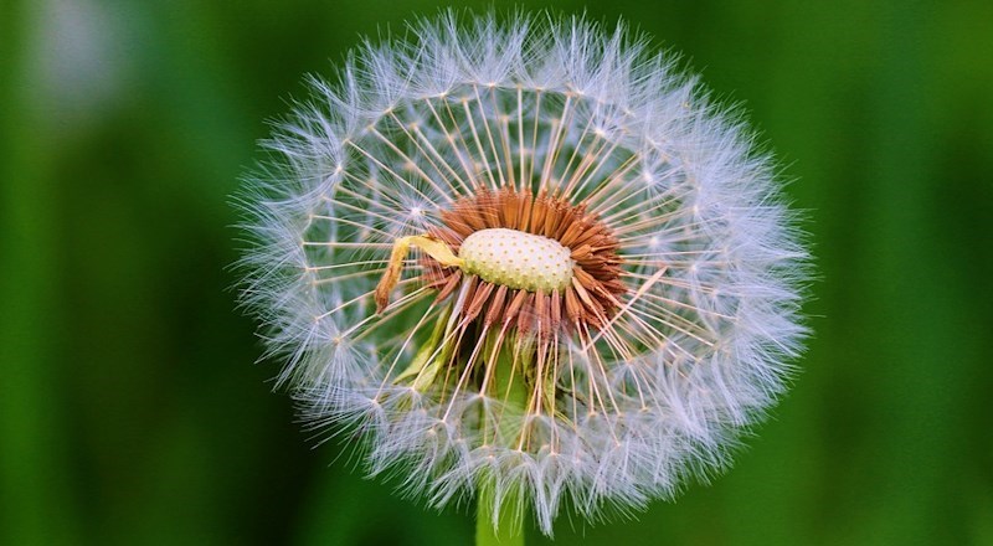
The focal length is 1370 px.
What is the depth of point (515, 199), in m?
0.108
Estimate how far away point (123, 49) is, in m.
0.129
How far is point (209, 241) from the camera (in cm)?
13.0
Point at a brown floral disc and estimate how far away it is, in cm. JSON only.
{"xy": [520, 302], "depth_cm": 10.1}
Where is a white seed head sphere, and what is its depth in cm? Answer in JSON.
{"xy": [524, 267], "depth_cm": 10.1}
